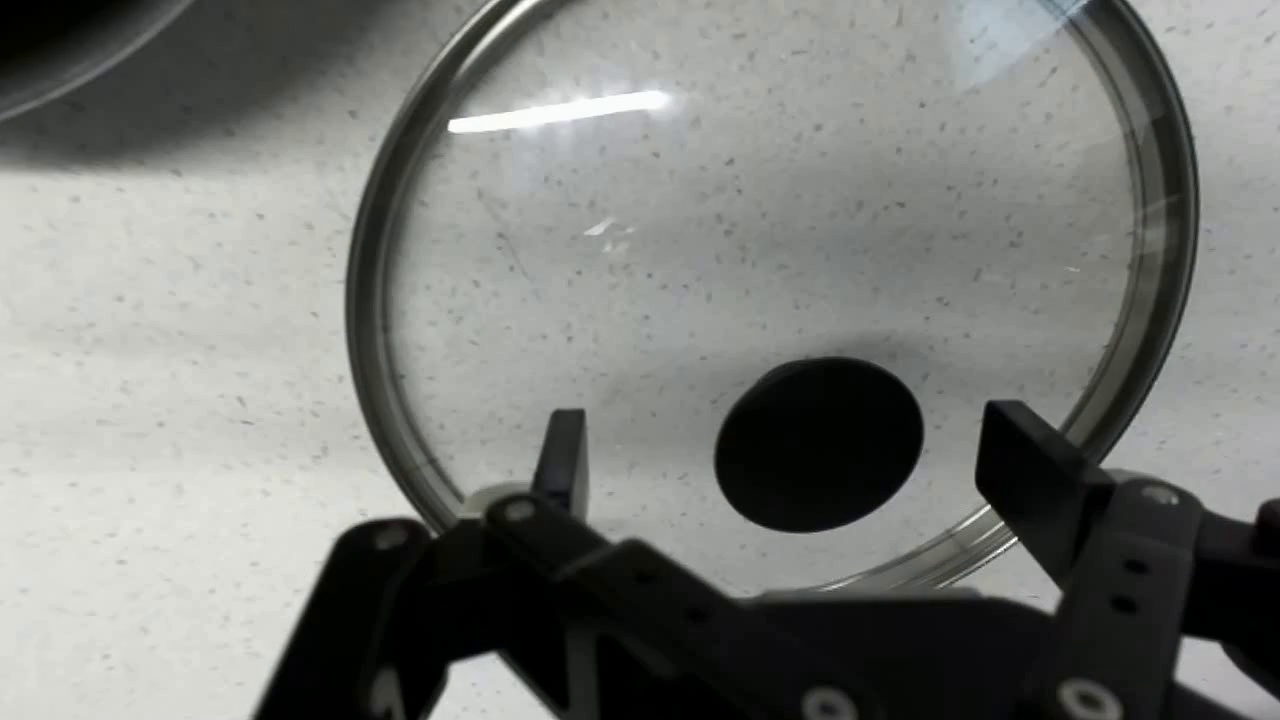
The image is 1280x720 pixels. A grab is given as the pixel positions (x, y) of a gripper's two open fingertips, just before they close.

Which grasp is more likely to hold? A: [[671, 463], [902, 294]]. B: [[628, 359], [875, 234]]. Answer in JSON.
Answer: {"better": "A", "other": "slips"}

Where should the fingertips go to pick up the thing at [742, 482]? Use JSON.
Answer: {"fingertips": [[676, 448], [916, 341]]}

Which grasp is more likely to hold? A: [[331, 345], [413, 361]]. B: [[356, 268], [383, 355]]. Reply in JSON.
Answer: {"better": "A", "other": "too_narrow"}

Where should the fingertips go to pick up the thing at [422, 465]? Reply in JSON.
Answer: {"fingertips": [[319, 309], [420, 317]]}

